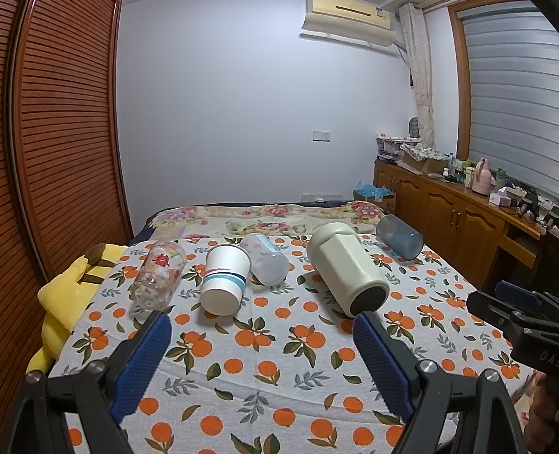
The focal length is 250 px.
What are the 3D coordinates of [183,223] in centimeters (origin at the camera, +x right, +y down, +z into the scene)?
(-49.0, -2.1, 123.3)

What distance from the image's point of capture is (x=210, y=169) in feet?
7.09

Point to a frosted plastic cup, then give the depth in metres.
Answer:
[265,256], 0.369 metres

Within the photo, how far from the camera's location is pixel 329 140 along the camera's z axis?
2.24 m

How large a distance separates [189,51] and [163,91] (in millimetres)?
432

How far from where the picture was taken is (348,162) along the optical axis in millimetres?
2349

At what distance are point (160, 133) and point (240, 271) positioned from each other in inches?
82.26

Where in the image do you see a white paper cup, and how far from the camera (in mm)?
(224,278), 305 mm

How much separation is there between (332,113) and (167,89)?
149.6 cm

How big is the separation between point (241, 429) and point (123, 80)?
2.52 m

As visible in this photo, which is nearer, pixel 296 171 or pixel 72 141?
pixel 72 141

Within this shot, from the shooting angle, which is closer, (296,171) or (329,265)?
(329,265)

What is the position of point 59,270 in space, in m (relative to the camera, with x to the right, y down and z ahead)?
(-0.736, 0.129, 0.595)

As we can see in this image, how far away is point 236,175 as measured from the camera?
222.0 centimetres

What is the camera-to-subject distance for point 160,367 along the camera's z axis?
0.729 ft

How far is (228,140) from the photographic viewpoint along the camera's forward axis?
2090mm

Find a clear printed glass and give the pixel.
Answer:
(159,274)

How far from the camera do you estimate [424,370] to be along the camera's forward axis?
6.4cm

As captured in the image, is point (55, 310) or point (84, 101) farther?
point (84, 101)

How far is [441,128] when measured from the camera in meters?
1.84
